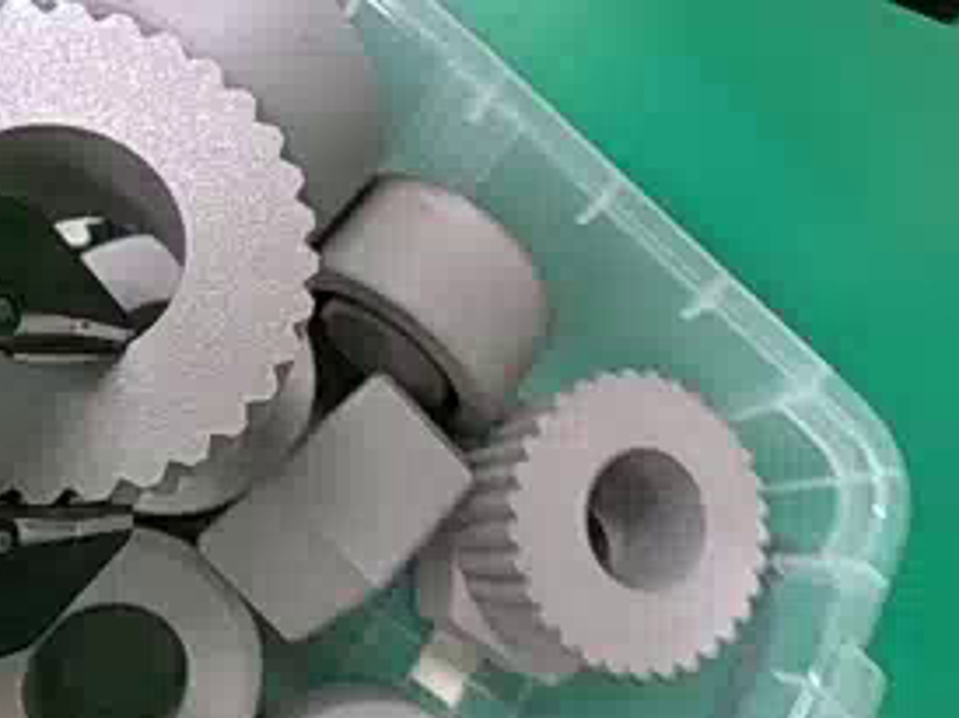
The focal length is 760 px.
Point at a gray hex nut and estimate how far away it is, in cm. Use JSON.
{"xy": [313, 544], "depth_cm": 23.6}
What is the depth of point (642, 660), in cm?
25.1
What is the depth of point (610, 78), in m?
0.440
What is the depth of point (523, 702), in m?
0.343
